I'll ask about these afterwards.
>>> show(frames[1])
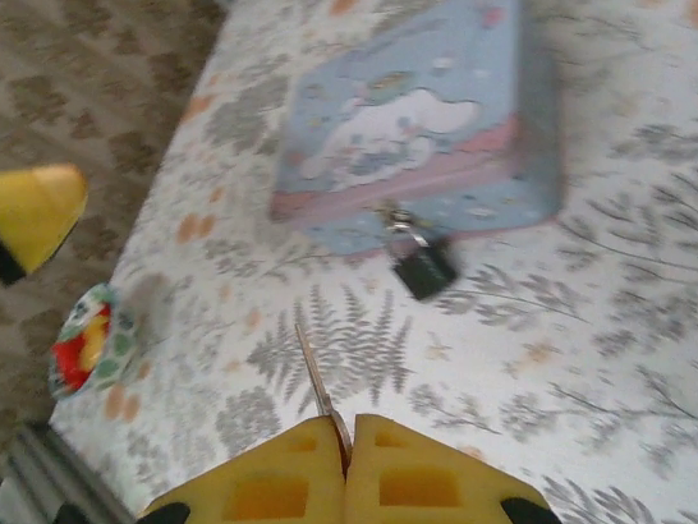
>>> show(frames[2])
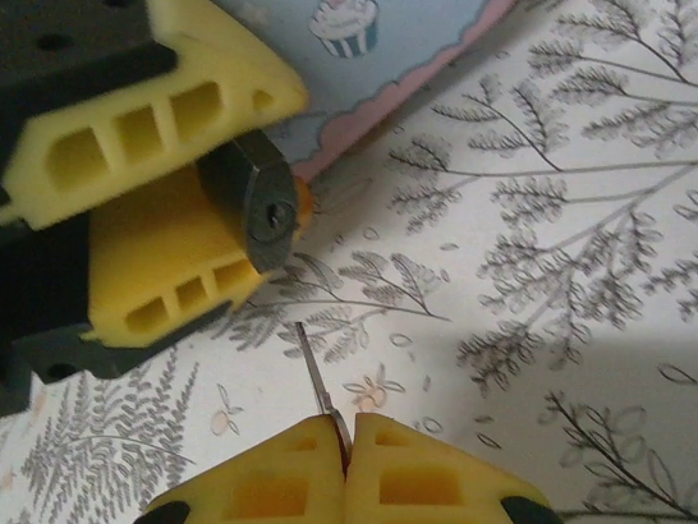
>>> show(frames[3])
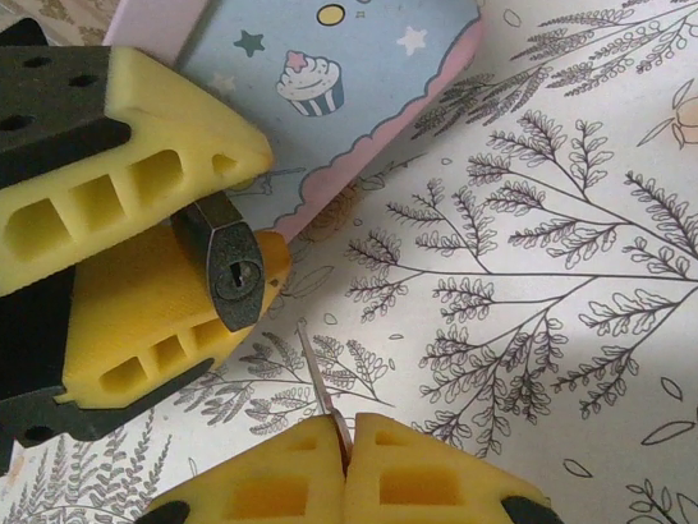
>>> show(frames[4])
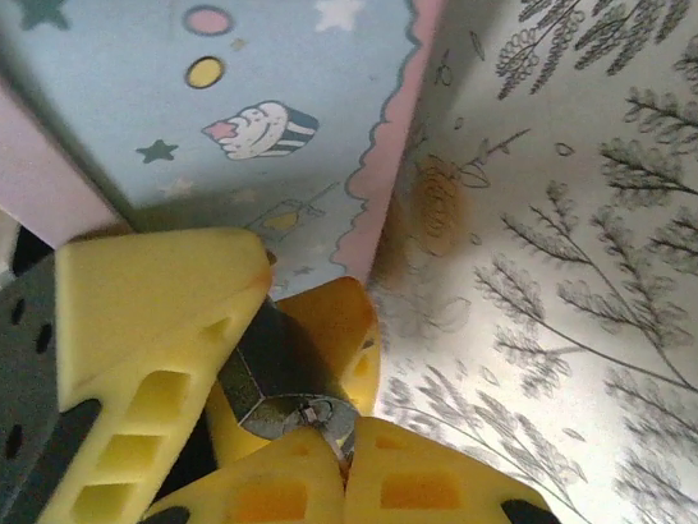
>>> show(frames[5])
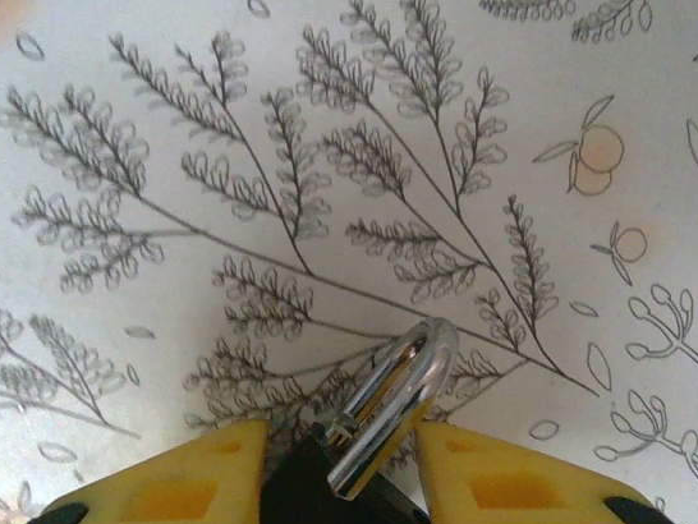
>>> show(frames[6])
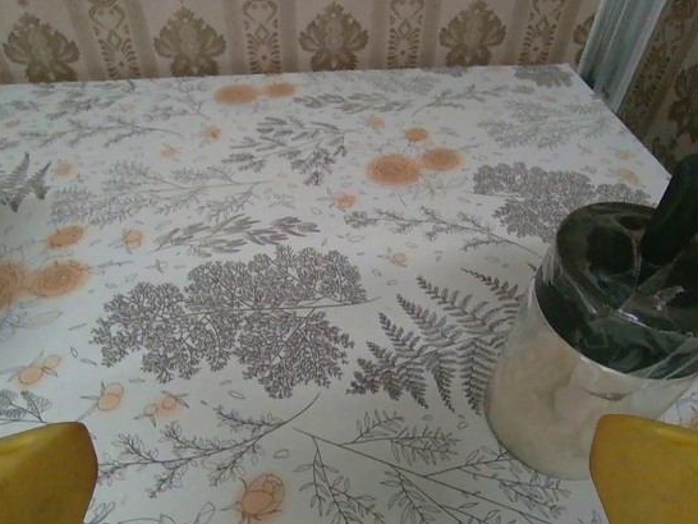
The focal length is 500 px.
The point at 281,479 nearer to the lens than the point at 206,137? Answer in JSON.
{"estimate": true}
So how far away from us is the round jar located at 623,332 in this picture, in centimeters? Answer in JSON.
{"estimate_cm": 15.4}
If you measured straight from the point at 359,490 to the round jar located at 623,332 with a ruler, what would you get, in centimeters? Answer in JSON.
{"estimate_cm": 13.0}
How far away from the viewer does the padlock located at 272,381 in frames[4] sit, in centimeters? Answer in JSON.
{"estimate_cm": 8.9}
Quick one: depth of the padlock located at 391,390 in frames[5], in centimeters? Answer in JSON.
{"estimate_cm": 9.0}
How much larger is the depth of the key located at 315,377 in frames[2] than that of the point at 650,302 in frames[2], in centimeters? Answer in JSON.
{"estimate_cm": 4.7}
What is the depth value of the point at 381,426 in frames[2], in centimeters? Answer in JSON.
{"estimate_cm": 8.5}
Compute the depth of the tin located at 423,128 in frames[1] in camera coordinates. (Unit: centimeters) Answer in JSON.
{"estimate_cm": 27.5}
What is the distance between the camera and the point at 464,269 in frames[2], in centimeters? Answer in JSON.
{"estimate_cm": 12.6}
